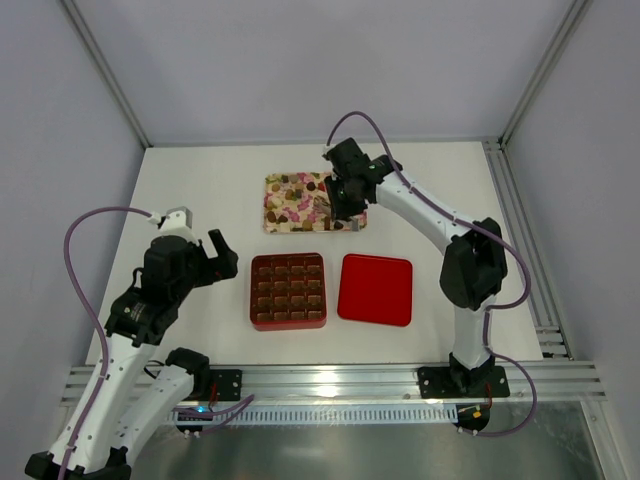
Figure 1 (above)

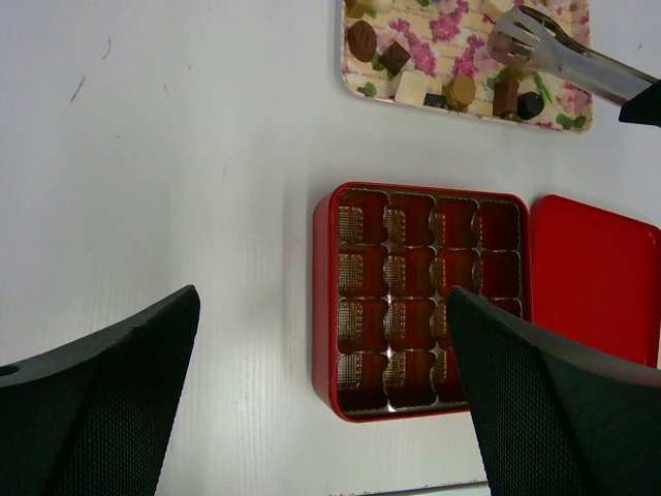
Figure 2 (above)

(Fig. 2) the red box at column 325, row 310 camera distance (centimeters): 31
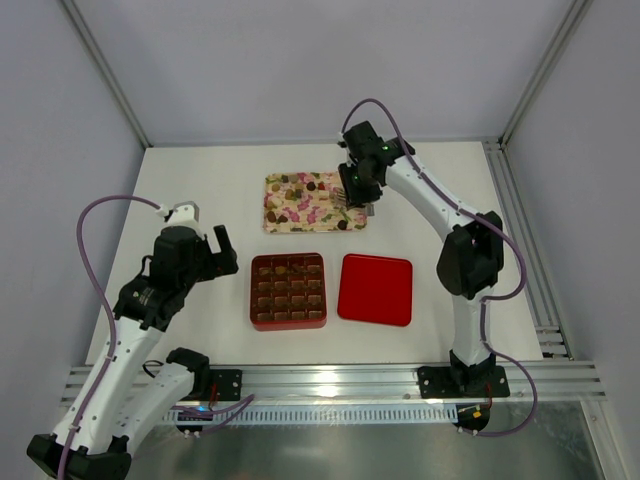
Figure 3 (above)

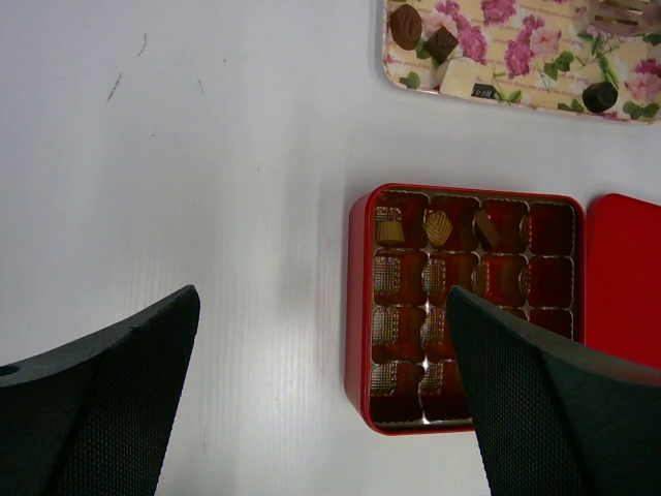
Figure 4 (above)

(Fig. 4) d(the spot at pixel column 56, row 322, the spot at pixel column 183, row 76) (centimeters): 21
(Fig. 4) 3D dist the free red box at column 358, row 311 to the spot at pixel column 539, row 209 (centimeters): 17
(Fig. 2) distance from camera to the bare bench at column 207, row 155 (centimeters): 33
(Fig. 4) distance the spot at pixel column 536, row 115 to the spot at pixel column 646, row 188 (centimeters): 14
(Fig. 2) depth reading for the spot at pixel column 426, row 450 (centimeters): 37
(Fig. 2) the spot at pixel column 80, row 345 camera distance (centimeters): 9
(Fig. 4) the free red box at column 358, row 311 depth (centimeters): 30
